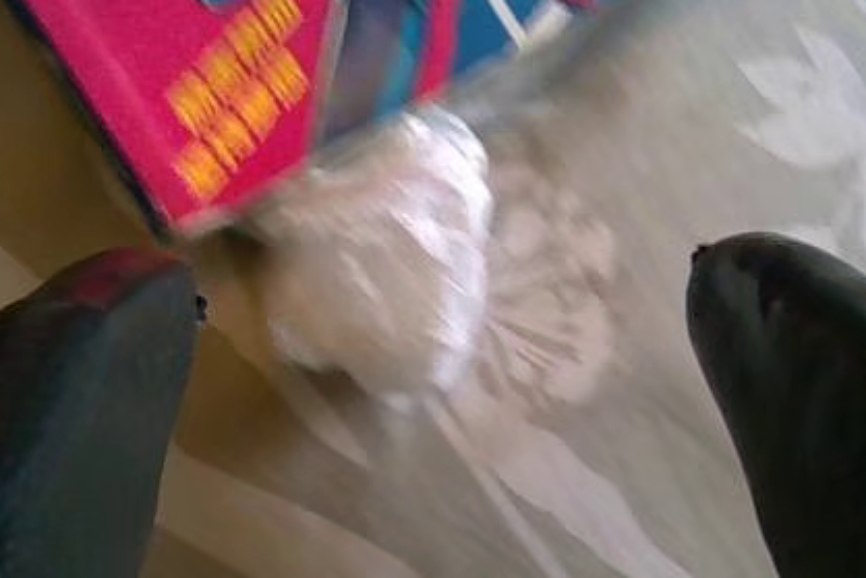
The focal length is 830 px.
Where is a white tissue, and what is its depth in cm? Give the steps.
Location: (376, 295)
Opposite edges: (270, 262), (483, 252)
Apparent size = √((483 - 270)² + (262 - 252)²) = 213 px
Real size ≈ 3.6 cm
Distance from the camera = focal length · real size / apparent size = 830 · 3.6 / 213 = 14.0 cm
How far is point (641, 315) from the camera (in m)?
0.169
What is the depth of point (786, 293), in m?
0.083
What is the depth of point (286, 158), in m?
0.127
